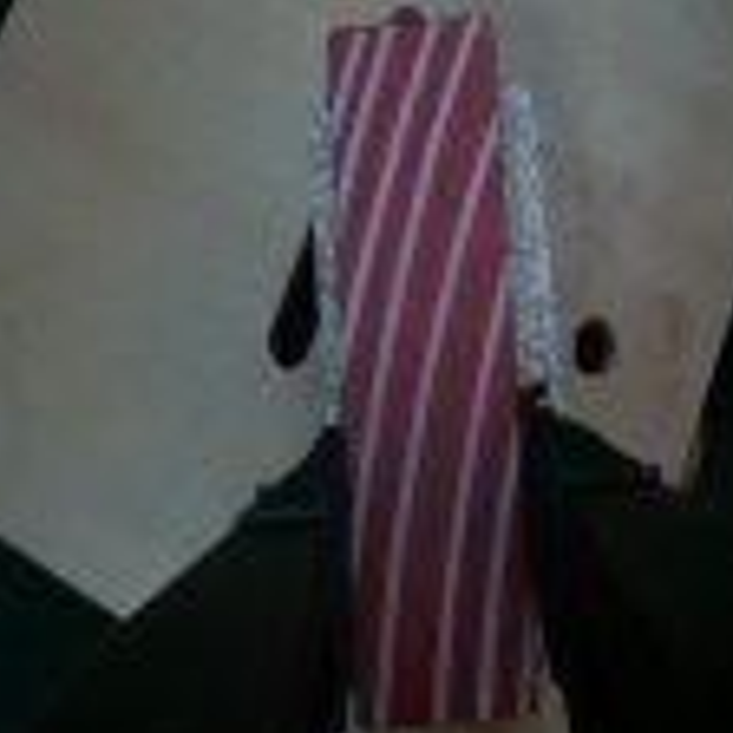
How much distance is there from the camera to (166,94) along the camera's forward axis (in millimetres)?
257

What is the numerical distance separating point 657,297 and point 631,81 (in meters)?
0.041

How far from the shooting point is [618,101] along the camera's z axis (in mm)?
246

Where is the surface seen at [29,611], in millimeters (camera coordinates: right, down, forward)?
(-101, 55, 314)

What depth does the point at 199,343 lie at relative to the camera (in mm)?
251

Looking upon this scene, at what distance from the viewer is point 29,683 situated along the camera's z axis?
313mm

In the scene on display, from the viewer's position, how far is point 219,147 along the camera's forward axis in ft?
0.837

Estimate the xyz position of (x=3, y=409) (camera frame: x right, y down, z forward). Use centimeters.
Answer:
(-8.8, 0.8, 25.3)

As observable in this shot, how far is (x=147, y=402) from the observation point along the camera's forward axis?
0.251m

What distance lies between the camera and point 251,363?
9.84 inches

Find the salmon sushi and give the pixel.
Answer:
(428, 350)

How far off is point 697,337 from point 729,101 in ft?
0.146

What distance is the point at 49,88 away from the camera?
0.850 ft
